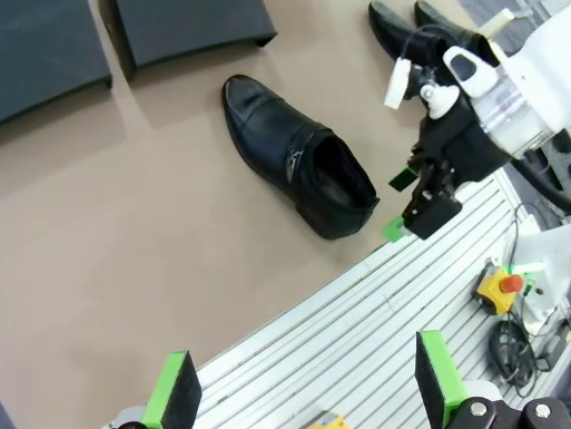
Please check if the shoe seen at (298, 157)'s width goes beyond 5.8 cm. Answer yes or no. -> Yes.
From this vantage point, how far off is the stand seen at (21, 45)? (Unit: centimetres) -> That's 36.5 cm.
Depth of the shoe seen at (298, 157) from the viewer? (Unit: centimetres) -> Roughly 48.4 cm.
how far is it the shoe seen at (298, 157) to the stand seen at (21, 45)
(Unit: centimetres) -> About 37.7 cm.
